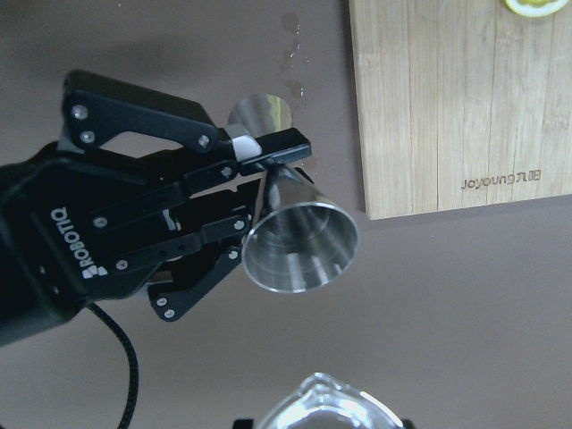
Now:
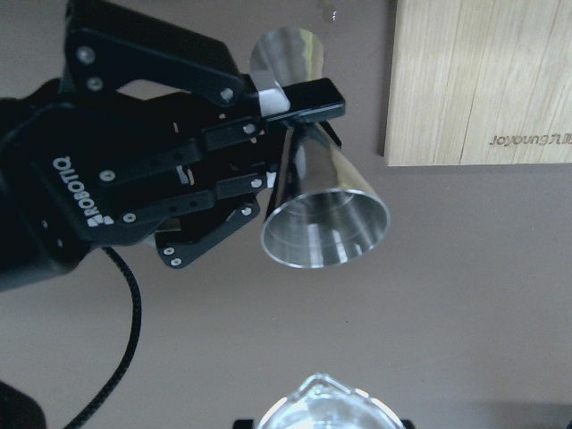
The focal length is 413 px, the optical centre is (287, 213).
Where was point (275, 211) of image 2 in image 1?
[251, 231]
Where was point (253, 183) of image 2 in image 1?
[236, 225]
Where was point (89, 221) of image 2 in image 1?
[84, 272]
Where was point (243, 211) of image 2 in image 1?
[230, 255]
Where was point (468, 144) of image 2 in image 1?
[442, 190]
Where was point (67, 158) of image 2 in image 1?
[64, 209]
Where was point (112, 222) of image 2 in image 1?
[105, 272]
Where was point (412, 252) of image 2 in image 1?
[410, 305]
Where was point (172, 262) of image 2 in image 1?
[166, 314]
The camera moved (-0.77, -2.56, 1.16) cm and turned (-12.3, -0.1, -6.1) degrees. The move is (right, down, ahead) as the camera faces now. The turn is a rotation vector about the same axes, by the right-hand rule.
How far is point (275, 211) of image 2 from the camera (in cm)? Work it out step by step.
Match in image 1: (251, 231)
Lens distortion: small
With the camera's turn undone = (251, 231) rotated by (12.3, 0.1, 6.1) degrees = (254, 138)
Shift in y = 138 - 211 = -73 px
Pixels from centre = 138 - 213 = -75 px
Depth = (focal length * move down - pixels from centre * move ahead) / shift = (413 * (-2.56) - (-75) * 1.16) / (-73) = (-1057.28 - (-87)) / (-73) = -970.28 / (-73) = 13.3 cm
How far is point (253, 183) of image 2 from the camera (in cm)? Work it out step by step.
Match in image 1: (236, 225)
Lens distortion: small
With the camera's turn undone = (236, 225) rotated by (12.3, 0.1, 6.1) degrees = (240, 130)
Shift in y = 130 - 183 = -53 px
Pixels from centre = 130 - 213 = -83 px
Depth = (focal length * move down - pixels from centre * move ahead) / shift = (413 * (-2.56) - (-83) * 1.16) / (-53) = (-1057.28 - (-96.28)) / (-53) = -961 / (-53) = 18.1 cm
